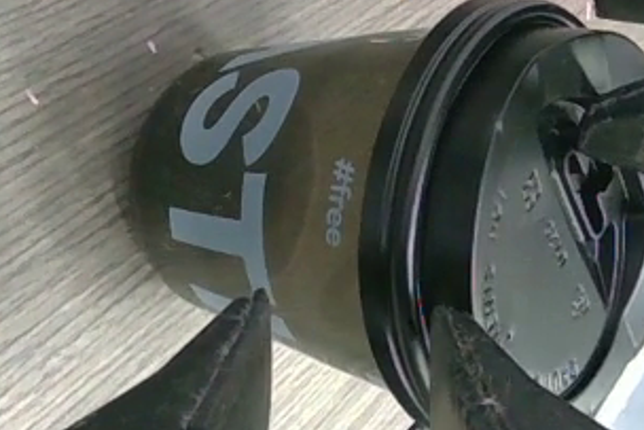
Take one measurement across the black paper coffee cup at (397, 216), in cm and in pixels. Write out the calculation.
Actual span ≈ 11.2 cm
Endpoints: (149, 257), (639, 178)
Span in pixels = √((639 − 149)² + (257 − 178)²) = 496 px
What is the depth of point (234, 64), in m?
0.217
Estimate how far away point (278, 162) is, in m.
0.182
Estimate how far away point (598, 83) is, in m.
0.181
